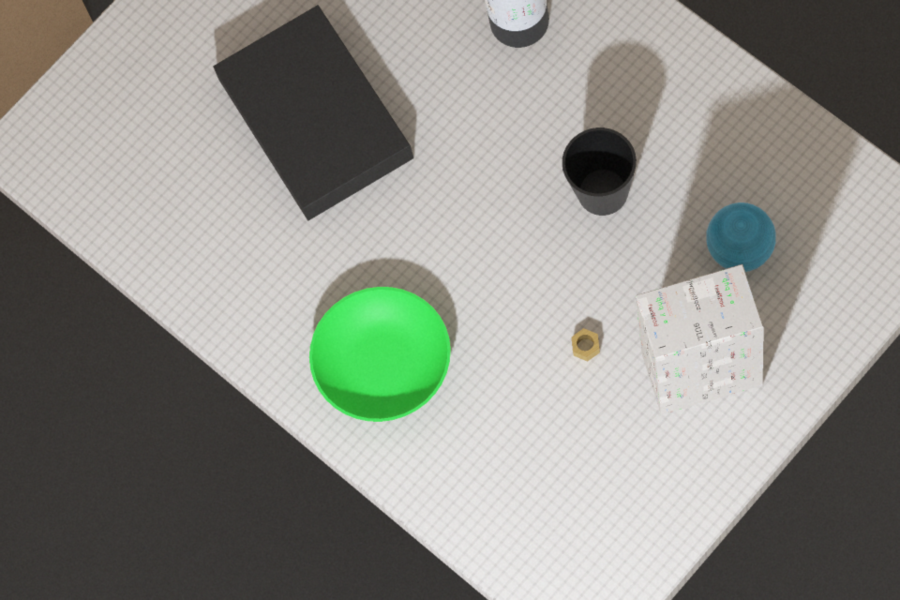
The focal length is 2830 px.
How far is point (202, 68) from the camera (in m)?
2.864
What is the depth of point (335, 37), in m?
2.823
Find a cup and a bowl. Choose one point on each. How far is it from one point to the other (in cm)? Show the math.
Cup: at (600, 169), depth ~ 277.8 cm
Bowl: at (380, 354), depth ~ 273.7 cm
Difference across the image ~ 28.2 cm
Depth difference = 277.8 - 273.7 = 4.1 cm
Total distance = sqrt(difference across the image**2 + depth difference**2) = sqrt(28.2**2 + 4.1**2) = 28.5 cm
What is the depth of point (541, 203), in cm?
277.8
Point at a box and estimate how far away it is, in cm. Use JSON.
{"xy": [701, 338], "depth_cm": 253.5}
